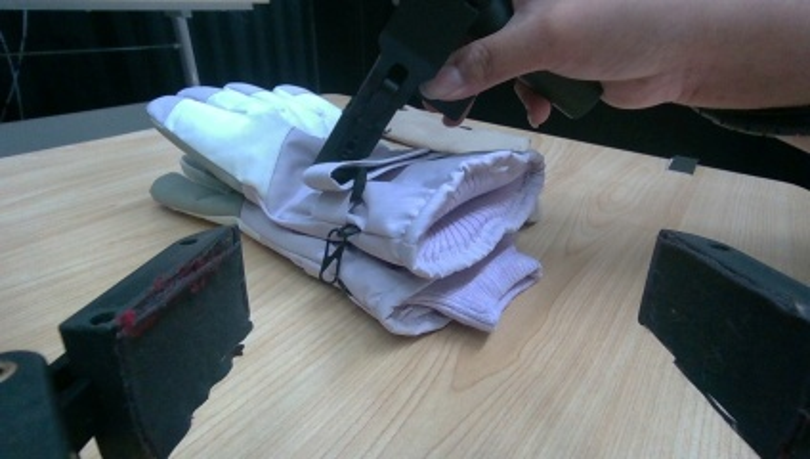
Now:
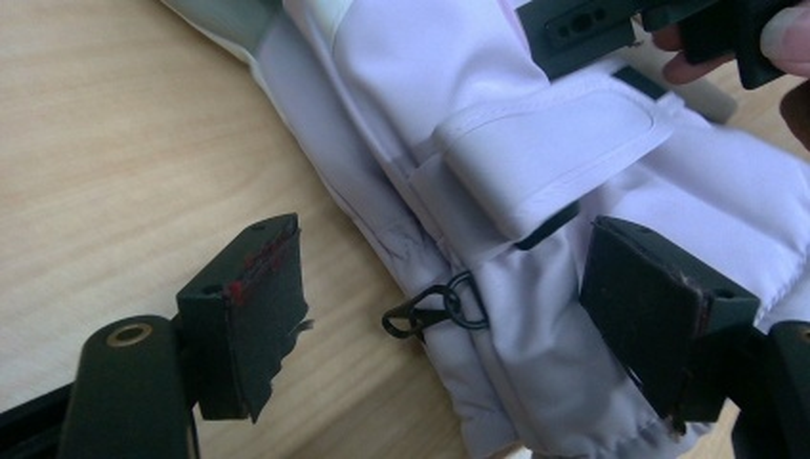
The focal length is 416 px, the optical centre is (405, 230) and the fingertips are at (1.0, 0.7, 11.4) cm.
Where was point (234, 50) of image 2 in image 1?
[226, 221]
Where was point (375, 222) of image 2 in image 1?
[311, 252]
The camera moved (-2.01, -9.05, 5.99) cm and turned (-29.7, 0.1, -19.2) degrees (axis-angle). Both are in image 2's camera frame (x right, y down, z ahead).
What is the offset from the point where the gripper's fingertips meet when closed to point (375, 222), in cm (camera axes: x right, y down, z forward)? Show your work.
Same point in image 1: (311, 252)
Lens distortion: small
With the camera's turn undone = (311, 252) rotated by (29.7, -0.1, 19.2) degrees = (335, -14)
Disparity in y = -14 - 222 = -236 px
Pixels from centre = -14 - 230 = -244 px
Depth = (focal length * move down - pixels from centre * move ahead) / disparity = (416 * (-9.05) - (-244) * 5.99) / (-236) = (-3764.8 - (-1461.56)) / (-236) = -2303.24 / (-236) = 9.8 cm
Right of the camera = (x - centre x) * depth / focal length = (375 - 405) * 9.8 / 416 = -0.7 cm
Down from the camera = (y - centre y) * depth / focal length = (222 - 230) * 9.8 / 416 = -0.2 cm
From the fingertips = (right, down, depth) - fingertips = (-0.7, -0.2, 9.8) - (1.0, 0.7, 11.4) = (-1.7, -0.9, -1.6) cm
Between the fingers? maybe
